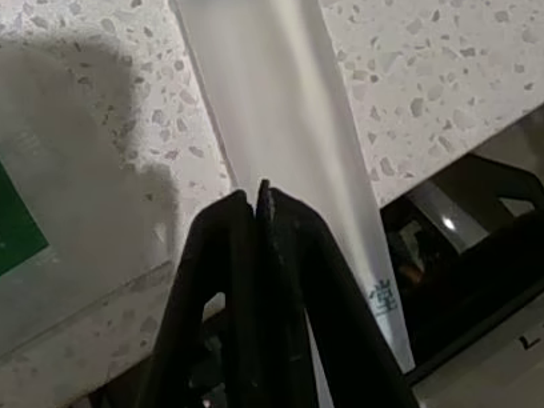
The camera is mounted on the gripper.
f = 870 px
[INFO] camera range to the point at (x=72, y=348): 8.9 inches
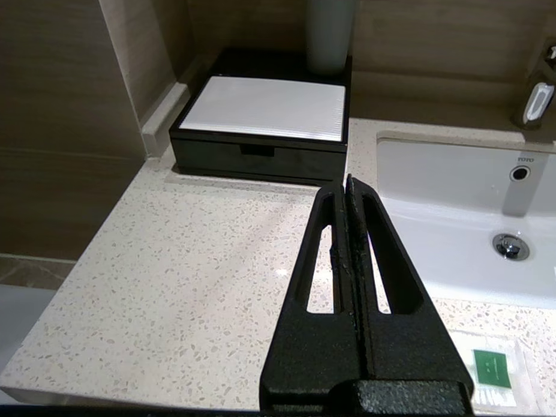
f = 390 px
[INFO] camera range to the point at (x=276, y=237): 17.2 inches
